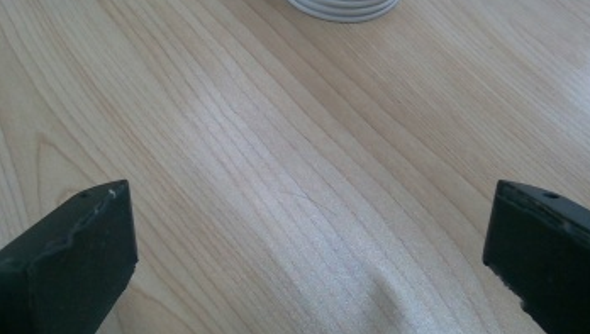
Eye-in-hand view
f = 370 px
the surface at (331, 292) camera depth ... 132 mm
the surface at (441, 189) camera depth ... 155 mm
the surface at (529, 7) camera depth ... 216 mm
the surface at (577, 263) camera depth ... 69 mm
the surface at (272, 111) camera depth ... 167 mm
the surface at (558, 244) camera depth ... 72 mm
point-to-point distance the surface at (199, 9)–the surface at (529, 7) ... 186 mm
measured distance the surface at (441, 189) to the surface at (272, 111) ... 80 mm
